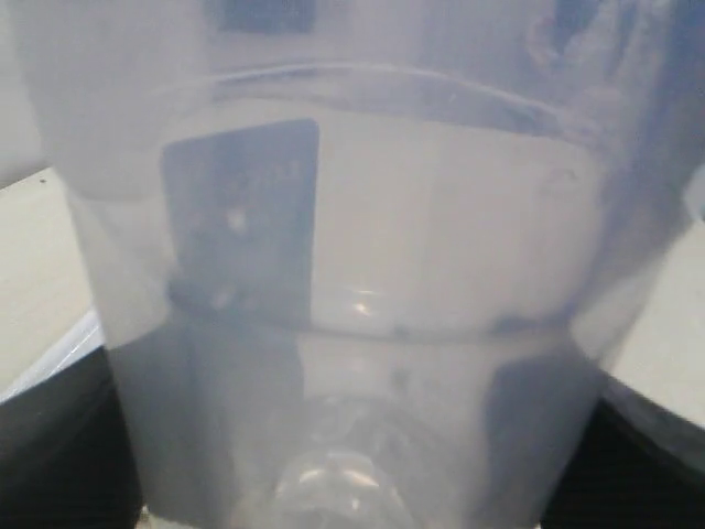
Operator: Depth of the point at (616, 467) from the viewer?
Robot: roughly 84 mm
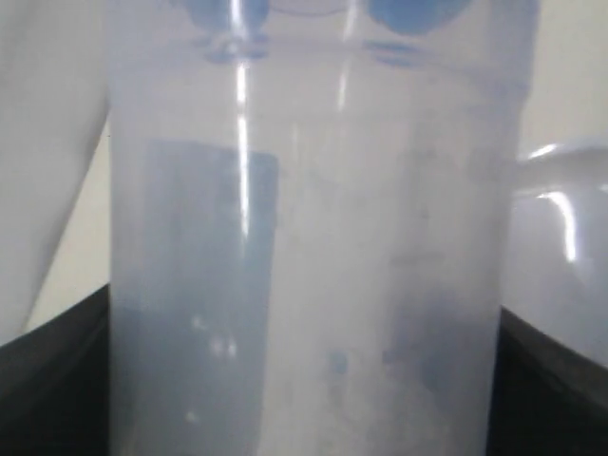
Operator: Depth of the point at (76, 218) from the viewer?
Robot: roughly 450 mm
